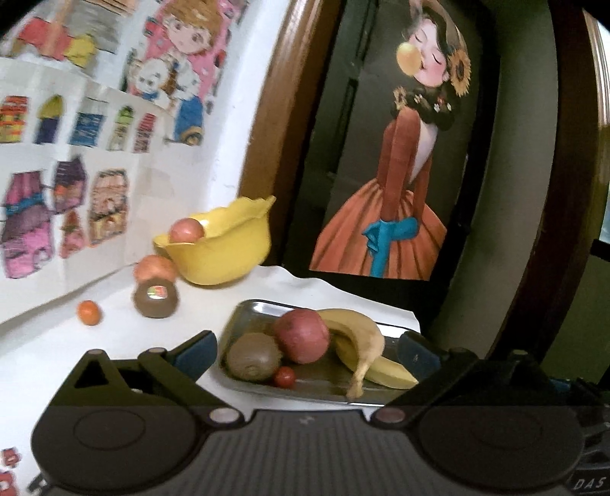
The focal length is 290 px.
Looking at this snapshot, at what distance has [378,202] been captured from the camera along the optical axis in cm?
93.9

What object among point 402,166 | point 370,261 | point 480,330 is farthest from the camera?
point 480,330

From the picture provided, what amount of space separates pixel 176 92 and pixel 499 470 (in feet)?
1.745

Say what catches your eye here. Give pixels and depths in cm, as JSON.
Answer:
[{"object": "yellow scalloped plastic bowl", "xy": [225, 248], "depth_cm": 40.4}, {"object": "round red apple", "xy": [301, 336], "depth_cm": 31.3}, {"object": "small orange fruit", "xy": [89, 312], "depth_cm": 27.1}, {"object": "pale yellow banana", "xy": [360, 340], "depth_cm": 31.9}, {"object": "sticker", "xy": [156, 292], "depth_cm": 32.9}, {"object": "reddish apple", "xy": [154, 267], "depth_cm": 37.0}]

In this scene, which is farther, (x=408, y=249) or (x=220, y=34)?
(x=408, y=249)

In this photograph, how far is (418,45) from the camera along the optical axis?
75.3 centimetres

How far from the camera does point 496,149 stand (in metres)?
1.213

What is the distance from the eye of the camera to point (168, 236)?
47.7 centimetres

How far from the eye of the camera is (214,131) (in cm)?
54.1

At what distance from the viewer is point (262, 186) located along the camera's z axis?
1.995ft

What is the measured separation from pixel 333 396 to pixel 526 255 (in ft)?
3.516

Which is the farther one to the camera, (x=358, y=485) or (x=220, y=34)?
(x=220, y=34)

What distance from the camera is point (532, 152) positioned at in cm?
89.9

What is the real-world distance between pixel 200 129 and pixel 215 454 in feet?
1.881

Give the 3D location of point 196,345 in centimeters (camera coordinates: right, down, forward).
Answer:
(-4.9, 3.5, 11.6)

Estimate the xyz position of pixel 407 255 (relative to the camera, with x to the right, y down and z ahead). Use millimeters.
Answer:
(401, -42, 1083)

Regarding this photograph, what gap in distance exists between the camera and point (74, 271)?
274 mm

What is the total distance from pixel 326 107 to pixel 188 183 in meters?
0.486
